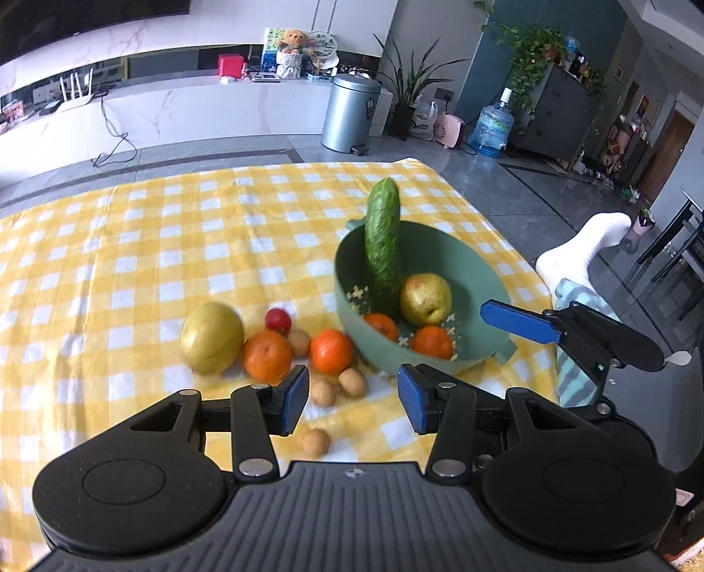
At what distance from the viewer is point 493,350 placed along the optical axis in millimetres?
292

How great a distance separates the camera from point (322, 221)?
0.49 m

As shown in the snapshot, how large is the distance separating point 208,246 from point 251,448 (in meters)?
0.39

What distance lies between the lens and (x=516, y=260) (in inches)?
21.52

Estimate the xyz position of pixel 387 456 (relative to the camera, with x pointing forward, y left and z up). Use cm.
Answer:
(27.4, -3.2, -15.0)

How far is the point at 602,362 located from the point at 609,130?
15.583 feet

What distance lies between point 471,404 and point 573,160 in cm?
398.0

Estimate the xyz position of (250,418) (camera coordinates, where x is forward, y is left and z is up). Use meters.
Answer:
(0.081, 0.028, -0.034)

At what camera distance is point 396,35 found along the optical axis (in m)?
1.61

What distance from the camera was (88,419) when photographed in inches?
8.53

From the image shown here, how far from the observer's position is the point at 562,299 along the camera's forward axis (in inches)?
16.25

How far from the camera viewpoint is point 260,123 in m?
1.54

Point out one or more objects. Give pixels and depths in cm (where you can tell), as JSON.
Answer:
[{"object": "water bottle", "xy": [493, 126]}, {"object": "cloth", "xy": [132, 247], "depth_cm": 36.7}, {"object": "large yellow-green fruit", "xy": [212, 337], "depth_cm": 26.1}, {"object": "cucumber", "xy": [383, 247], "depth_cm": 34.2}, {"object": "metal bin", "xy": [350, 112], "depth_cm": 147.1}, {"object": "small red fruit", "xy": [278, 320], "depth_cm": 32.6}]

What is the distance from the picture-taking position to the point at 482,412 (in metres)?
0.09

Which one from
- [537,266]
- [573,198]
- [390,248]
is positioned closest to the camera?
[390,248]

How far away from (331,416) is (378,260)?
16.6cm

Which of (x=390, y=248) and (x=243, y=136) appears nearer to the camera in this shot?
(x=390, y=248)

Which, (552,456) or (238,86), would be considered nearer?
(552,456)
